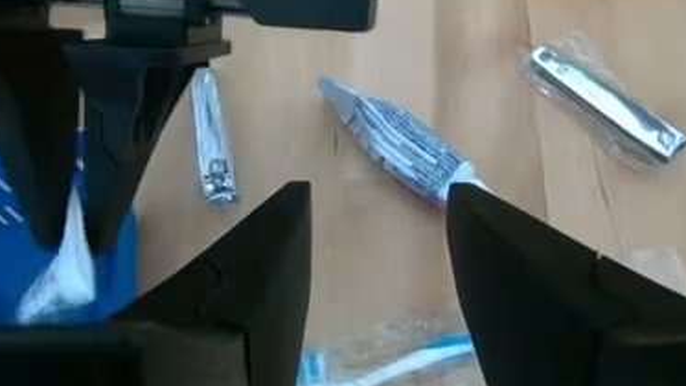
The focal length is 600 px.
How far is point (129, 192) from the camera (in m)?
0.189
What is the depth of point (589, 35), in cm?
31.1
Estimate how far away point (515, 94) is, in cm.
29.7
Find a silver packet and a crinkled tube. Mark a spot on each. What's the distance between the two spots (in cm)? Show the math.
Silver packet: pixel (648, 140), depth ~ 26.8 cm
Crinkled tube: pixel (400, 140), depth ~ 26.6 cm
Gap in the image plane ~ 11.3 cm
Depth gap = 26.8 - 26.6 = 0.2 cm
Distance = sqrt(gap in the image plane**2 + depth gap**2) = sqrt(11.3**2 + 0.2**2) = 11.3 cm
